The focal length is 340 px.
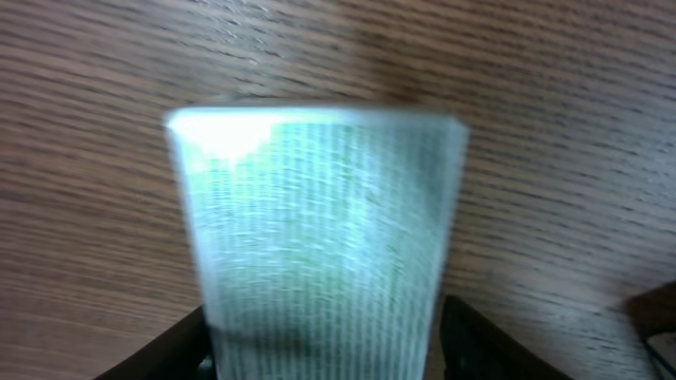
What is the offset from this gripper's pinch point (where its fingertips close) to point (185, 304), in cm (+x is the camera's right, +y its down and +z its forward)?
(-5.1, 0.4, 1.9)

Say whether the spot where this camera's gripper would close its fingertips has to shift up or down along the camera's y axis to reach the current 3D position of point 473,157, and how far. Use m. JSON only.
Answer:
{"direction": "up", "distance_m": 0.042}

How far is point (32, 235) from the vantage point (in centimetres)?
10.9

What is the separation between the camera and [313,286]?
0.296ft

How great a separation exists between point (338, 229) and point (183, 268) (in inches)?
2.25

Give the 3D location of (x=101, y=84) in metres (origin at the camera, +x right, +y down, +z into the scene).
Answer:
(-0.063, -0.028, 0.089)

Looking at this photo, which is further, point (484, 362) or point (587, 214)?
point (587, 214)

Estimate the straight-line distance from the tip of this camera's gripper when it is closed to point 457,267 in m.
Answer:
0.038

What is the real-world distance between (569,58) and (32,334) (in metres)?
0.192

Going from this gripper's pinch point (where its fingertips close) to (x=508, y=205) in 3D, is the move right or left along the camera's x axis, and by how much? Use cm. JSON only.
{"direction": "right", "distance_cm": 4.7}

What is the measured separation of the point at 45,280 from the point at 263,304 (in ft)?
0.272

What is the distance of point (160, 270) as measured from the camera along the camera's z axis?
4.33 inches

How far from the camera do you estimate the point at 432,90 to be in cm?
8.4

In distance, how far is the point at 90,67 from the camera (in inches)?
3.46

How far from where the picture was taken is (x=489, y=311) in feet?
0.349

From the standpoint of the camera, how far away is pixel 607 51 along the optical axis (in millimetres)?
78

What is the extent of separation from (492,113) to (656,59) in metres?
0.037

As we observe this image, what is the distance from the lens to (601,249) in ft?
0.315

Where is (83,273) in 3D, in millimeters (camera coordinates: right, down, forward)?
(-85, 28, 113)

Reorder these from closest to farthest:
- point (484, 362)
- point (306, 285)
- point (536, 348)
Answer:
point (484, 362) < point (306, 285) < point (536, 348)

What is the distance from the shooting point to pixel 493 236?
97mm

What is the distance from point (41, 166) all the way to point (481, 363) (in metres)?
0.128

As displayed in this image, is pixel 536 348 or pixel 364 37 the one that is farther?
pixel 536 348

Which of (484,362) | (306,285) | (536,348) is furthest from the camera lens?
(536,348)

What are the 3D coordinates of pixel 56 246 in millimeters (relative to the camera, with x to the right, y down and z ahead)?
(-92, 18, 110)
